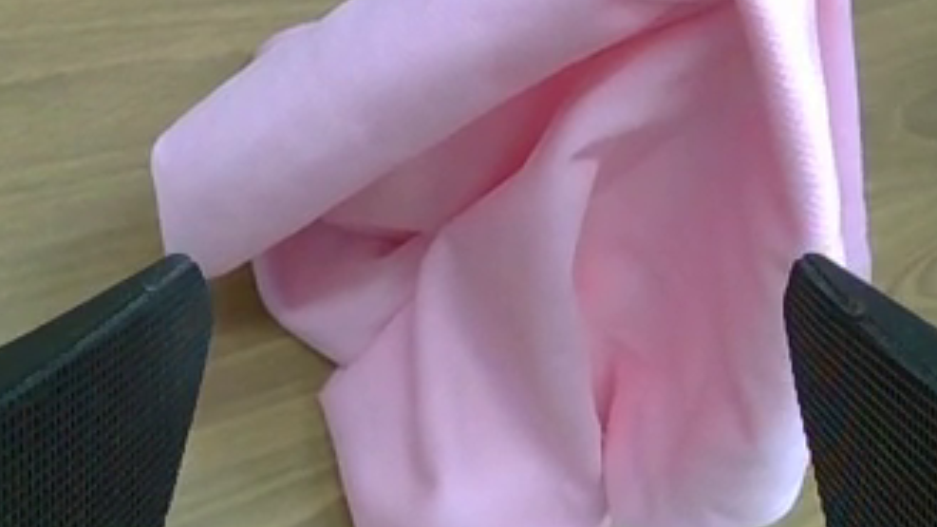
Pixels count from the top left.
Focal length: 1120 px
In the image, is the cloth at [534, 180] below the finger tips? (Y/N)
N.

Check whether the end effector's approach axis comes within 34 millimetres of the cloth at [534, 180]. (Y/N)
N.

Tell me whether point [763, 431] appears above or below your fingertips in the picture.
Below.

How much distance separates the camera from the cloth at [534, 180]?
~233 millimetres.

